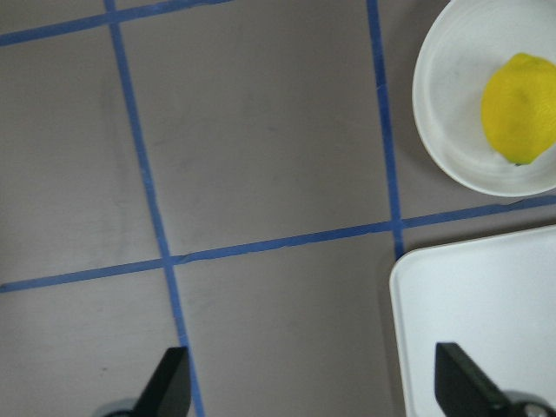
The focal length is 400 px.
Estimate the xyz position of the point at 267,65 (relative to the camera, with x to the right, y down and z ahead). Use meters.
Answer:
(-0.010, -0.125, 0.350)

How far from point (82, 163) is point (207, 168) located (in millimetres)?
112

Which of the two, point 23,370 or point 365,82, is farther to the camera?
point 23,370

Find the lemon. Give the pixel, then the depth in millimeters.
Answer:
[521, 109], 330 millimeters

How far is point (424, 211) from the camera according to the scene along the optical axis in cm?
37.5

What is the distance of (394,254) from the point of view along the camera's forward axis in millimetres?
385

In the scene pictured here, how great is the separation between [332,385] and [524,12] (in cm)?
38.4

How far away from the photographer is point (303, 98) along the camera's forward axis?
0.356 m

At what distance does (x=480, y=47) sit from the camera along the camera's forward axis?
341mm

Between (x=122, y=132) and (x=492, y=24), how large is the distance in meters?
0.329

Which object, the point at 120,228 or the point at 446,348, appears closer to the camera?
the point at 446,348

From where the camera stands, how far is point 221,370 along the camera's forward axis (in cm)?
40.6

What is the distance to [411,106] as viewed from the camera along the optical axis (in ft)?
1.170

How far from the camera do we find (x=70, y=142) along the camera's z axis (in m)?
0.361

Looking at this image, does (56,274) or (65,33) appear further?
(56,274)

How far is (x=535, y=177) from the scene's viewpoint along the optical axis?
35.7cm

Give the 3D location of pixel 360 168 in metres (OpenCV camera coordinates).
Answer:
(0.074, -0.038, 0.367)

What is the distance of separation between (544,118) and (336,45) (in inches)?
7.08
